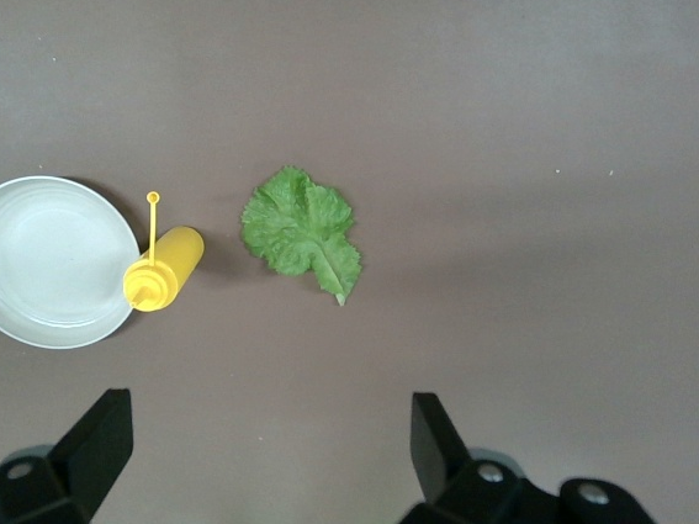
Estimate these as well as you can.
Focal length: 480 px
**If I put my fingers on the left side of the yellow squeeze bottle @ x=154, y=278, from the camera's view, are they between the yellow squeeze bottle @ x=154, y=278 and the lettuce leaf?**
No

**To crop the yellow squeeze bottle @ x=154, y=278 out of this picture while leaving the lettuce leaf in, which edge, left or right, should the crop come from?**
Left

